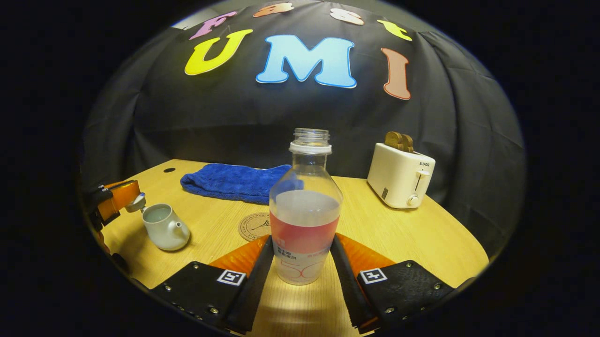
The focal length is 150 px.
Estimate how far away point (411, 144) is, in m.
0.327
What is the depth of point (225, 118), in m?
0.498
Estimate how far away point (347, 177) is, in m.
0.551
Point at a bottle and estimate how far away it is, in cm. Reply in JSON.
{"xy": [305, 194], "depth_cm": 9.8}
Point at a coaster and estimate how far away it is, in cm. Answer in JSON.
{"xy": [253, 228], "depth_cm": 22.3}
